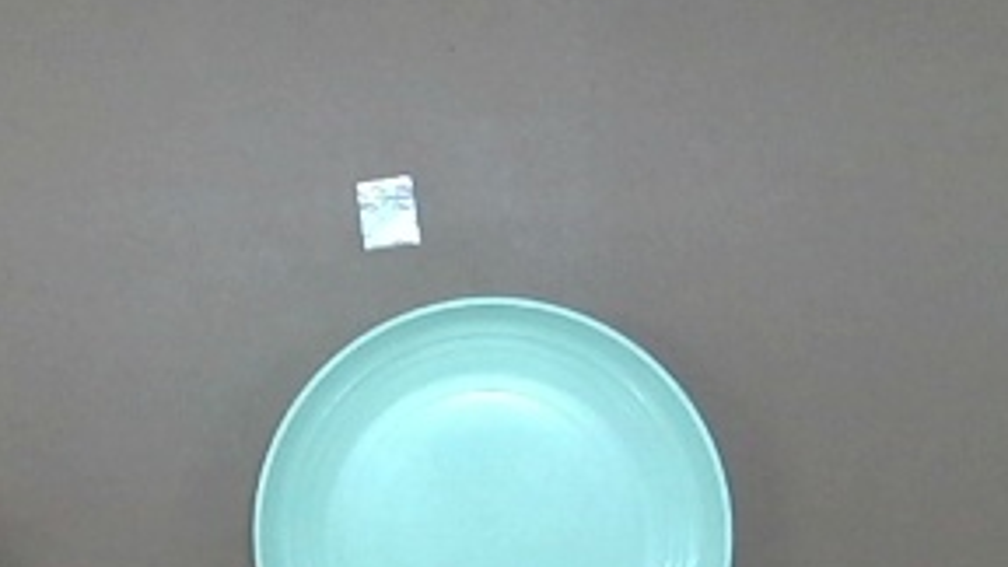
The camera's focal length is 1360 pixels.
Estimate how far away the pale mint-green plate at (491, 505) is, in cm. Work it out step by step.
Physical size ≈ 19.6 cm
Edge pixels: (257, 535), (729, 535)
Apparent size = 729 - 257 = 472 px
Distance from the camera = focal length × physical size / apparent size = 1360 × 19.6 / 472 = 56.5 cm
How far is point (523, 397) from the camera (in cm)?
57.9
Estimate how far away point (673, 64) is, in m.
0.583
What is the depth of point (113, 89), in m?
0.591
